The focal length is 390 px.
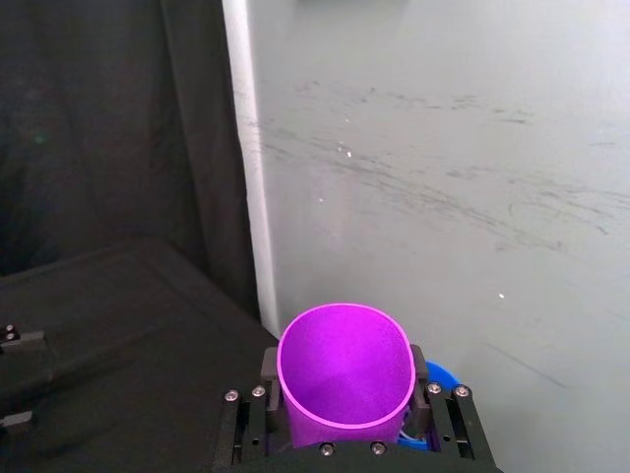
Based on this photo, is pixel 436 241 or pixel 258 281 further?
pixel 258 281

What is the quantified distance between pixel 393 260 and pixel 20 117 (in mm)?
691

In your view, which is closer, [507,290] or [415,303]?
[507,290]

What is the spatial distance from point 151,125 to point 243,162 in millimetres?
241

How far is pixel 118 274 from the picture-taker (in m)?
0.699

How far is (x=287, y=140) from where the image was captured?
0.859m

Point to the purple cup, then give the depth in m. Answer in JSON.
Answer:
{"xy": [344, 374], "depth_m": 0.174}

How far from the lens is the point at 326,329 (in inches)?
6.63

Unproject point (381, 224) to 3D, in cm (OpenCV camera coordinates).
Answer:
(12.0, -2.3, 69.6)

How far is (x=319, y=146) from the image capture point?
0.774 meters

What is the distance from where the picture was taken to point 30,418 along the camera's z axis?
31.4 centimetres

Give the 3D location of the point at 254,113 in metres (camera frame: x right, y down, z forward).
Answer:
(-0.144, -0.297, 0.931)

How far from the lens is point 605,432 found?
1.588 ft

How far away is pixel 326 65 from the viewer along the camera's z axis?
2.267ft

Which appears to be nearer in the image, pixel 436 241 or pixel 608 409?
pixel 608 409

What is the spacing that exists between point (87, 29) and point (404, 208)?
0.620 metres

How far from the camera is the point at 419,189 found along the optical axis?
0.604 metres

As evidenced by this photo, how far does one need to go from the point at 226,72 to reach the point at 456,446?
87.5 centimetres
